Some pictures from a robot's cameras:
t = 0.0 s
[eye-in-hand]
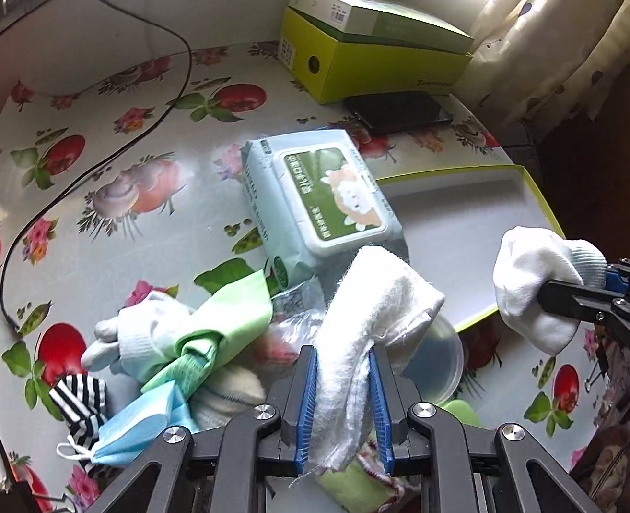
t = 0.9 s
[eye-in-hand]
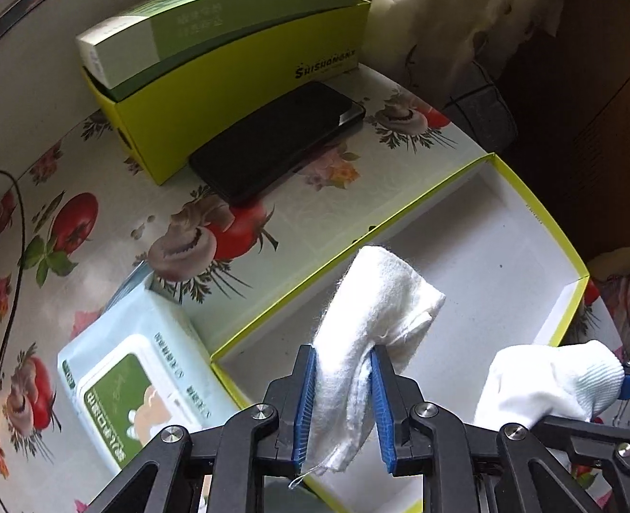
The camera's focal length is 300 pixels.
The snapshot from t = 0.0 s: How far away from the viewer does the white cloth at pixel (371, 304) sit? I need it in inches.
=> 4.7 in.
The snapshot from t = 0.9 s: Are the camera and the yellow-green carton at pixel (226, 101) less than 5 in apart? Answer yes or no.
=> No.
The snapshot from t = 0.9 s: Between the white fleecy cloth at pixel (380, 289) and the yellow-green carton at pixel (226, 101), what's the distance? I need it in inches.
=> 8.3 in.
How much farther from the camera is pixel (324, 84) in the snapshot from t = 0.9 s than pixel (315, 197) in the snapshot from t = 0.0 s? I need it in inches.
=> 3.0 in.
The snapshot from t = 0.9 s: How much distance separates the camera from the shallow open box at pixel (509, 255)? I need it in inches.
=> 8.6 in.
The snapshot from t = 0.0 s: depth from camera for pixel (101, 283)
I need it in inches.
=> 8.3 in.
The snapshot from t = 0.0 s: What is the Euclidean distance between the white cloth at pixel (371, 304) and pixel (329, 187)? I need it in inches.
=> 4.4 in.
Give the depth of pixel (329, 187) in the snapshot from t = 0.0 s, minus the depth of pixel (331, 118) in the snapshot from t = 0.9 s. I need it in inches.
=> -2.0 in.
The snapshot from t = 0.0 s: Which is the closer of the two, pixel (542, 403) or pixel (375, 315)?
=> Pixel (375, 315).
